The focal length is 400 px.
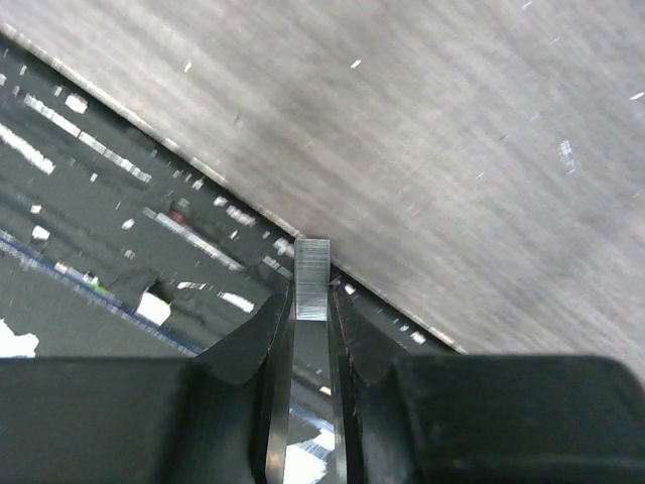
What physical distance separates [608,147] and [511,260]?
0.162 feet

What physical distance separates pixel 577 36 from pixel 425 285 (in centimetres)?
9.5

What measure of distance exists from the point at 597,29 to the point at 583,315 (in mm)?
104

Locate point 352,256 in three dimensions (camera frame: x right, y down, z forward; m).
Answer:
(0.013, 0.004, 0.148)

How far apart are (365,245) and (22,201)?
12.4 centimetres

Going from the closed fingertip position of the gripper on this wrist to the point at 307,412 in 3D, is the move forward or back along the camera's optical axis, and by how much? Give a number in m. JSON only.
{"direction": "forward", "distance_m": 0.024}

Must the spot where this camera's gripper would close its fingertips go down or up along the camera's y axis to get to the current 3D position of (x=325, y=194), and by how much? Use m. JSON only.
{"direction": "up", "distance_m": 0.036}

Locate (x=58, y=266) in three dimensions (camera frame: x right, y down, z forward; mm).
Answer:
(-97, 8, 147)

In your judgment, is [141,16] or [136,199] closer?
[141,16]

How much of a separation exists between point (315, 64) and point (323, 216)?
5.0cm

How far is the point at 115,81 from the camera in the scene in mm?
125

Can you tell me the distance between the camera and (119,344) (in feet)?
0.52

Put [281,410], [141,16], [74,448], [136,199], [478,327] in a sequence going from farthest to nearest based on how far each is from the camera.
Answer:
[478,327], [136,199], [141,16], [281,410], [74,448]

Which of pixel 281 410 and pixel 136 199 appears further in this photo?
pixel 136 199

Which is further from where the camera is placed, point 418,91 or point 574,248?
point 574,248

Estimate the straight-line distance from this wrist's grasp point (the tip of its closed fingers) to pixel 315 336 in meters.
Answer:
0.02

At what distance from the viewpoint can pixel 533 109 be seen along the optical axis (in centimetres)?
12.9

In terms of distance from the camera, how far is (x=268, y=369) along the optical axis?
7.2 centimetres

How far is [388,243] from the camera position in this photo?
0.15 metres

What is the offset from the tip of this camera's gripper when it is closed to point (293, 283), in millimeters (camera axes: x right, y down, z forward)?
(-7, -4, 2)

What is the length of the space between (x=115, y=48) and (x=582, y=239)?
174mm

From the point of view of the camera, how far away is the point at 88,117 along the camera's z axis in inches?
5.09

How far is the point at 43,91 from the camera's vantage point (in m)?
0.13

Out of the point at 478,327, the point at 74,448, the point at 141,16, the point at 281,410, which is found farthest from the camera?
the point at 478,327

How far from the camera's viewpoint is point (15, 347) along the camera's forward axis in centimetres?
15.9

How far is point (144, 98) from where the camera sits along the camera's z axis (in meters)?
0.13

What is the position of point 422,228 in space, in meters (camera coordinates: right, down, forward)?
(0.039, -0.007, 0.144)
